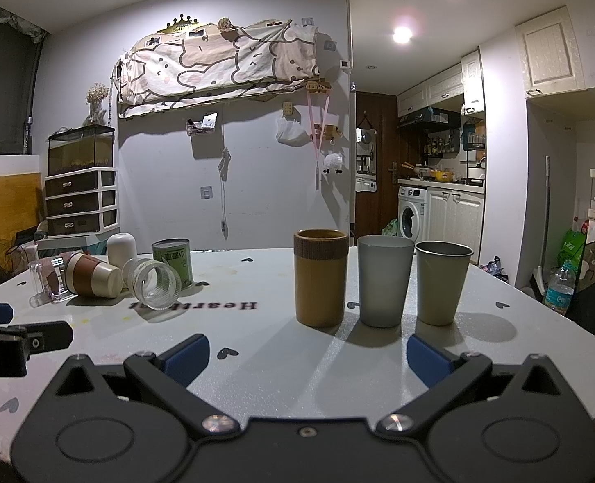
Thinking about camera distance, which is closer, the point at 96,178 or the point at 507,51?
the point at 96,178

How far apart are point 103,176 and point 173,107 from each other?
1.436ft

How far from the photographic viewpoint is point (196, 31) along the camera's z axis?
1.154 meters

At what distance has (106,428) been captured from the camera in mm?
45

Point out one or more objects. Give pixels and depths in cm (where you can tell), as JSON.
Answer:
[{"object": "brown-and-cream cup", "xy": [93, 279], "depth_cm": 44.5}, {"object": "green tin can", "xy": [173, 258]}, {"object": "white rounded container", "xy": [122, 248], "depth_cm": 50.5}, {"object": "ribbed clear glass", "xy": [156, 284]}]

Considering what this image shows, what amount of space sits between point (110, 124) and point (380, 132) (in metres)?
2.914

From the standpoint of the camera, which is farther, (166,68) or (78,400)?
(166,68)

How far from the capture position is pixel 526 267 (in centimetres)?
144.8

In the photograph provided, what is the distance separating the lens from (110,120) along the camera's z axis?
1220 millimetres

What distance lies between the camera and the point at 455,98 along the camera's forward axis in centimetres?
219.4

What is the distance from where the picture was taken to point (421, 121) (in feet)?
9.166

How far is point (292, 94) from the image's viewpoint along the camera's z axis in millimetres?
1262

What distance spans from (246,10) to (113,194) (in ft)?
3.595

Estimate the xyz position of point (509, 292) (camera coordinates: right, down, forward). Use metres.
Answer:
(0.396, 0.089, 0.465)

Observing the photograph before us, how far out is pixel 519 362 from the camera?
26.3 centimetres

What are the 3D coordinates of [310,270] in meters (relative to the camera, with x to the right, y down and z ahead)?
(0.016, 0.036, 0.378)

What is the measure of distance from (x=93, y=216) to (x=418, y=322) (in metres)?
1.294

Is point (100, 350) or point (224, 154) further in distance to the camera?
point (224, 154)
